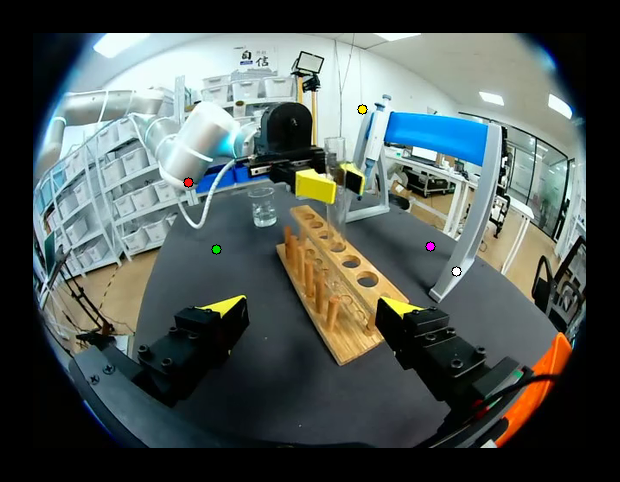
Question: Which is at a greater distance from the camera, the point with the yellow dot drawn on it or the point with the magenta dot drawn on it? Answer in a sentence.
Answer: Of the point with the yellow dot drawn on it and the point with the magenta dot drawn on it, the more remote from the camera is the point with the yellow dot drawn on it.

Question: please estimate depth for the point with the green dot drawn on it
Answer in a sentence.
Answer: The picture puts the point with the green dot drawn on it at a depth of 361 mm.

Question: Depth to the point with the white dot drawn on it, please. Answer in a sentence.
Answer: In this image, the depth of the point with the white dot drawn on it is roughly 197 mm.

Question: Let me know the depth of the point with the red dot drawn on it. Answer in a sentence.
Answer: The camera depth at the point with the red dot drawn on it is 271 mm.

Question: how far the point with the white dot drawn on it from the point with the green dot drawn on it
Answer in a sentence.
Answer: Straight-line distance, the point with the white dot drawn on it to the point with the green dot drawn on it: 449 mm.

